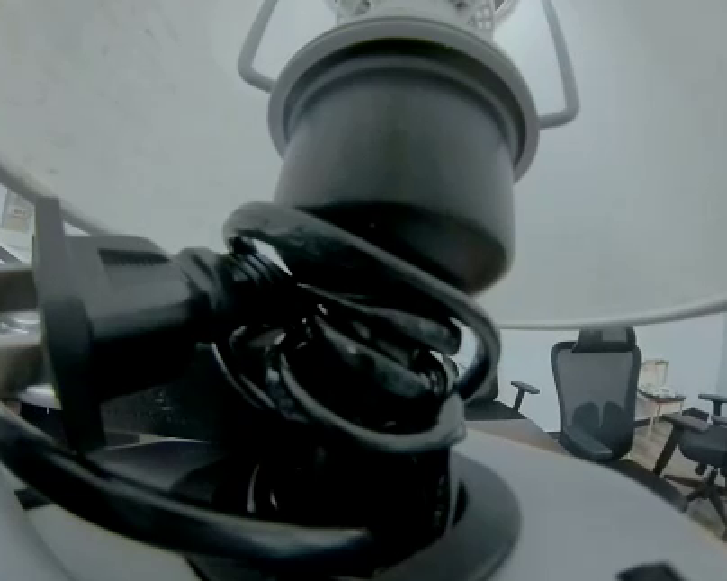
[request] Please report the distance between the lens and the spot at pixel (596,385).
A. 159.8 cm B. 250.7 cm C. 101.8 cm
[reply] C
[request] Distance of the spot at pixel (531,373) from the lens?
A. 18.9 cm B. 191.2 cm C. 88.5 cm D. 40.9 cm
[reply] B
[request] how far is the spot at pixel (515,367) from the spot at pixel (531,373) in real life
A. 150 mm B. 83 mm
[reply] A
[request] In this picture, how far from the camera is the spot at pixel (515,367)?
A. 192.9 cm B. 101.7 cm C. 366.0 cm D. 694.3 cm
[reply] A
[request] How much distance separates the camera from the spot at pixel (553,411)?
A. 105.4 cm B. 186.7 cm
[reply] B
